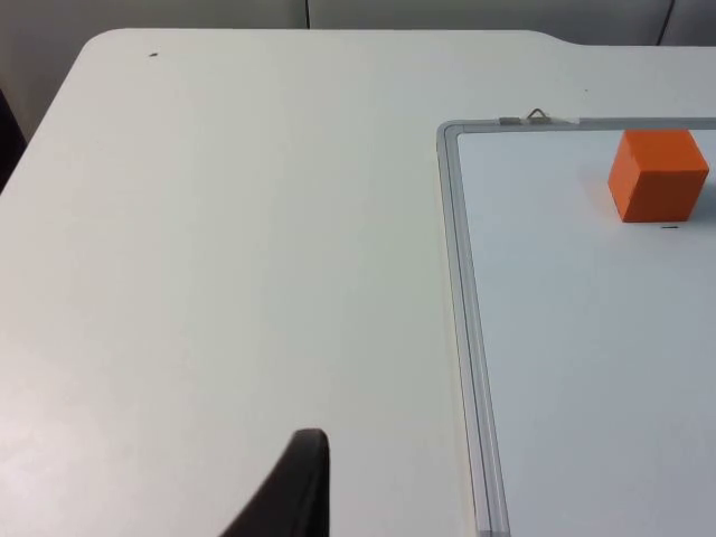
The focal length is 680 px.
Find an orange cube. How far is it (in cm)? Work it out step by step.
Location: (660, 170)
Edge pixels: (658, 130), (658, 220)
Apparent size = 220 - 130 = 90 px
True size ≈ 6.8 cm
Depth = focal length × true size / apparent size = 680 × 6.8 / 90 = 51.4 cm
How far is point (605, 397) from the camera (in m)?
0.431
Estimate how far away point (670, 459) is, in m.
0.404
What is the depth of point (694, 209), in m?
0.541
